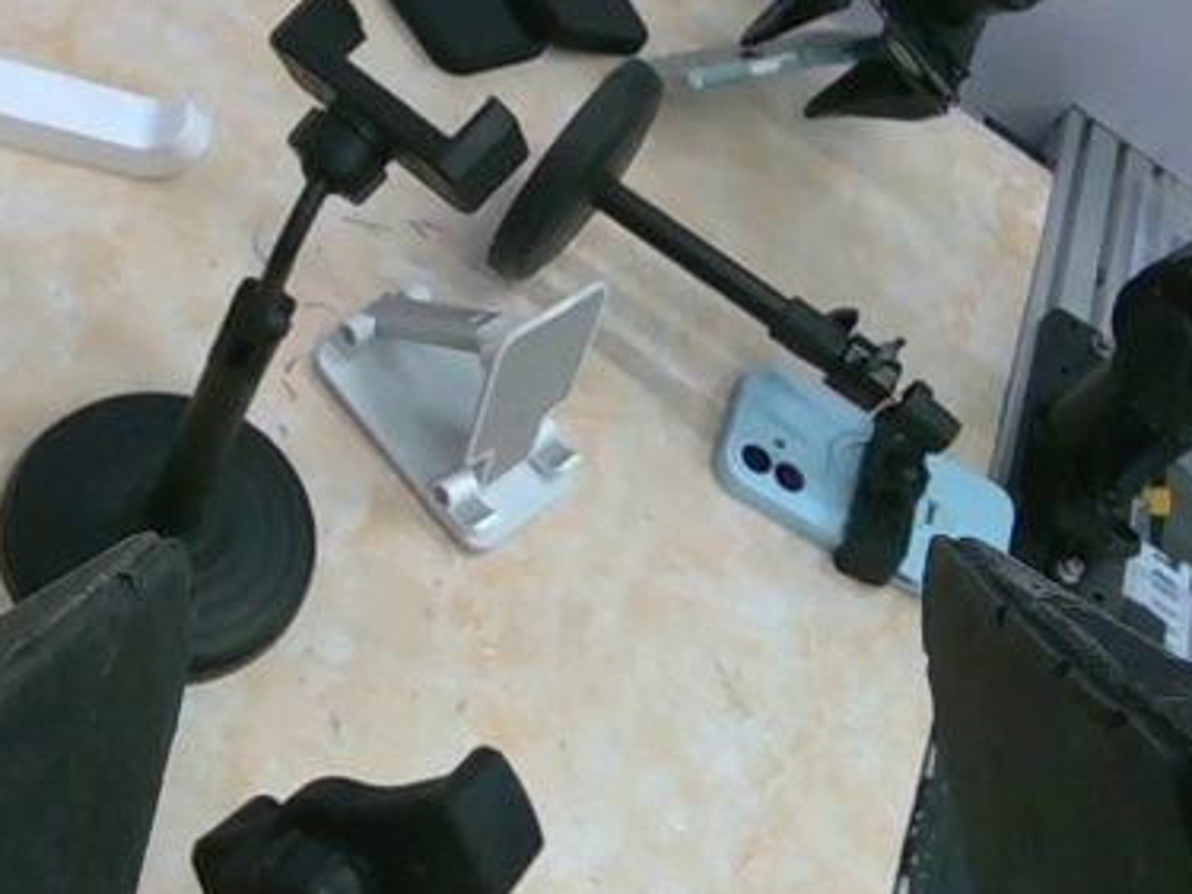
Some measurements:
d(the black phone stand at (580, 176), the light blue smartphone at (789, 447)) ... 17.2 centimetres
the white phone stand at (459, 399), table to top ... 9.3 centimetres
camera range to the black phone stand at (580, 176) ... 56.6 centimetres
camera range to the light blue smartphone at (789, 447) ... 64.7 centimetres
